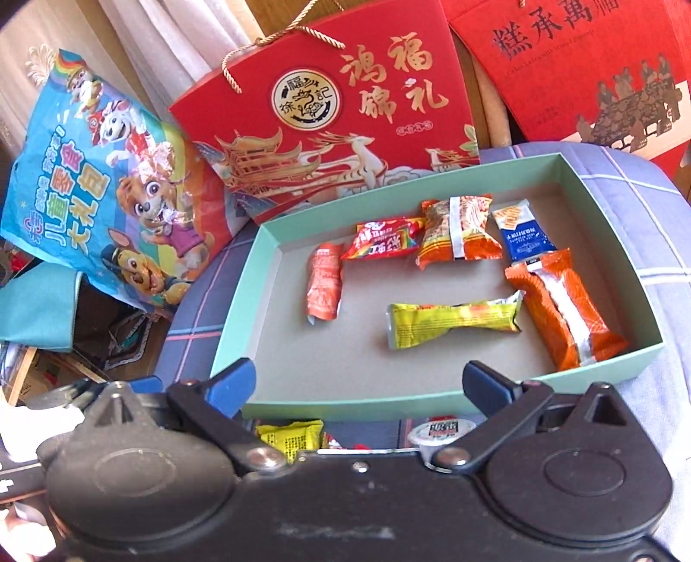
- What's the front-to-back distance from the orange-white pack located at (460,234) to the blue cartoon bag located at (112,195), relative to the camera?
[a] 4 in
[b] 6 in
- a
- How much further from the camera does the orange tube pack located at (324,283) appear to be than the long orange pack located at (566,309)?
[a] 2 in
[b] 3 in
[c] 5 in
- c
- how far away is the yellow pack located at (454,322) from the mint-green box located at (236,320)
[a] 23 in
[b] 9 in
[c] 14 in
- b
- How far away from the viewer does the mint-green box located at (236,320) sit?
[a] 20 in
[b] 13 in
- b
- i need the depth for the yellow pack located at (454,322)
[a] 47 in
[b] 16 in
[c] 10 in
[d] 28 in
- c
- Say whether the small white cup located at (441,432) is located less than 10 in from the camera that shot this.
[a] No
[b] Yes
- b
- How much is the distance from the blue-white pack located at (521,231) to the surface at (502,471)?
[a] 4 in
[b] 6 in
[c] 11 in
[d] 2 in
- c
